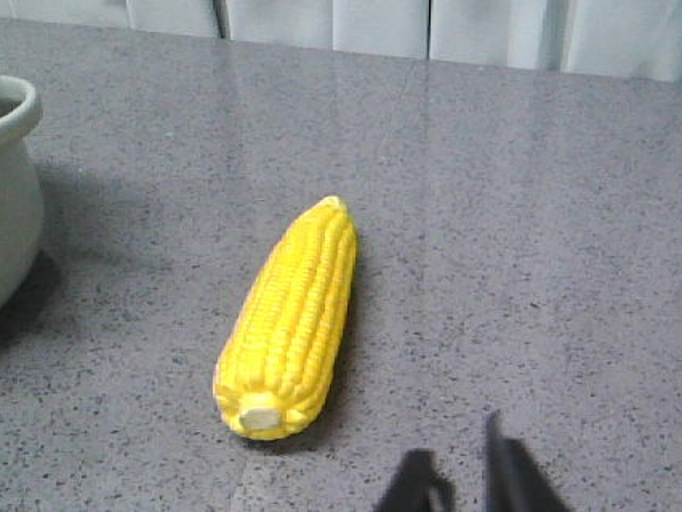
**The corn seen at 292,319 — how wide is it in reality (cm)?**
Approximately 4.9 cm

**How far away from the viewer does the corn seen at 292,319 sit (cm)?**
Approximately 35.4 cm

